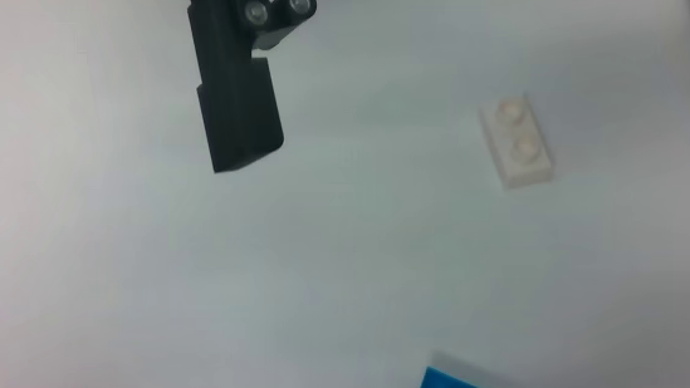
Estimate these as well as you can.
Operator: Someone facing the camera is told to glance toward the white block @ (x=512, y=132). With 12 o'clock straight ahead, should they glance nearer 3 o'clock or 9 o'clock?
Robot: 9 o'clock
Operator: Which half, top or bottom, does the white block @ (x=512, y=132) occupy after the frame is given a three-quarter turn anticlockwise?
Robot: bottom
